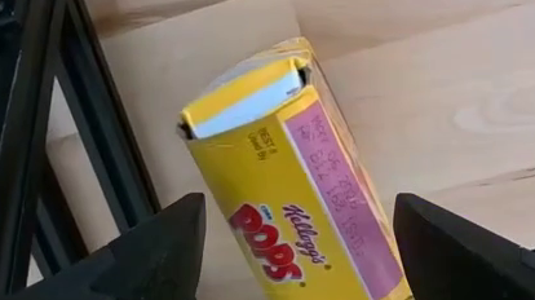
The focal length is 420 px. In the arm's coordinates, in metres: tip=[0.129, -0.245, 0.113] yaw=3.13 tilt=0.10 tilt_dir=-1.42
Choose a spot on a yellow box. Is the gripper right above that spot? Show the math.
Yellow box: pixel (262, 124)
Going straight down, the gripper lands at: (305, 209)
Gap right in the picture ≈ -0.011 m
Gap up in the picture ≈ 0.024 m
Picture right, in the arm's axes = (cos(yaw), sin(yaw)) = (cos(3.13), sin(3.13)) = (-1.000, 0.012)
Picture up, in the arm's axes = (-sin(yaw), cos(yaw)) = (-0.012, -1.000)
Move = gap right × picture right + gap up × picture up = -0.011 × (-1.000, 0.012) + 0.024 × (-0.012, -1.000) = (0.011, -0.024) m
Target = tip + move = (0.129, -0.245) + (0.011, -0.024) = (0.140, -0.269) m
Distance to move = √(0.011² + (-0.024)²) = 0.026 m
Lined up (within 0.02 m)? 0.026 ≥ 0.02, so no
